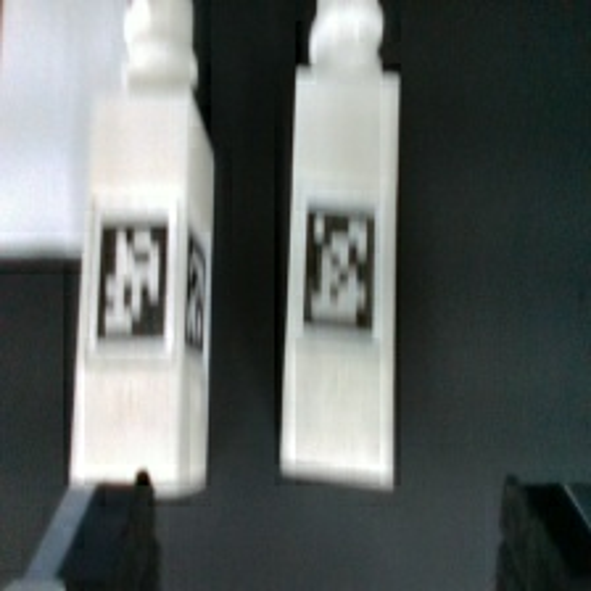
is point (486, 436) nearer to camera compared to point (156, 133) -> nope
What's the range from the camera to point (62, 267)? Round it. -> Close to 6in.
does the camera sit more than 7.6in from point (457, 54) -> nope
